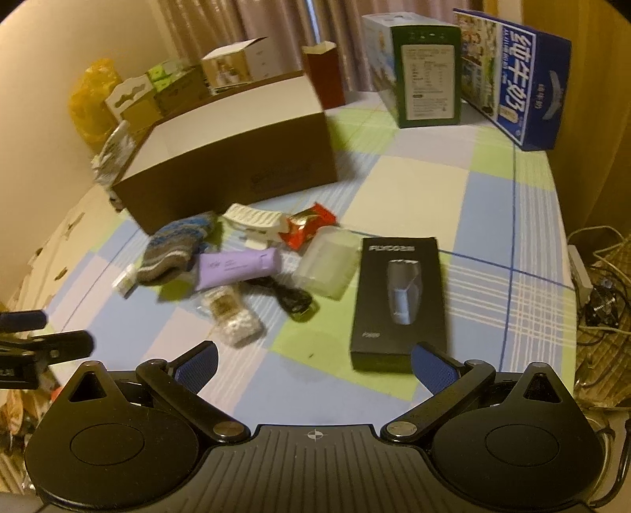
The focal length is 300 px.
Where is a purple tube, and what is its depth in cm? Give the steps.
Pixel: (226, 268)
Edges: (233, 251), (239, 280)
Size in the image = √((239 - 233)² + (280 - 251)²) = 30 px
Actual size ≈ 3.3 cm
Depth = focal length · actual size / size in the image = 300 · 3.3 / 30 = 33.0 cm
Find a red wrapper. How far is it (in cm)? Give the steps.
Pixel: (303, 223)
Edges: (283, 240), (327, 210)
Size in the image = √((327 - 283)² + (240 - 210)²) = 53 px
Actual size ≈ 6.8 cm
Depth = focal length · actual size / size in the image = 300 · 6.8 / 53 = 38.5 cm
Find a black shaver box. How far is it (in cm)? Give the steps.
Pixel: (399, 309)
Edges: (355, 305), (443, 305)
Size in the image = 443 - 355 = 88 px
Actual size ≈ 7.7 cm
Depth = focal length · actual size / size in the image = 300 · 7.7 / 88 = 26.2 cm
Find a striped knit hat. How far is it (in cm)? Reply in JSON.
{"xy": [169, 251], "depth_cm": 32.9}
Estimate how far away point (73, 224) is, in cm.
120.2
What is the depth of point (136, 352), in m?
0.317
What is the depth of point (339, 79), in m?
0.542
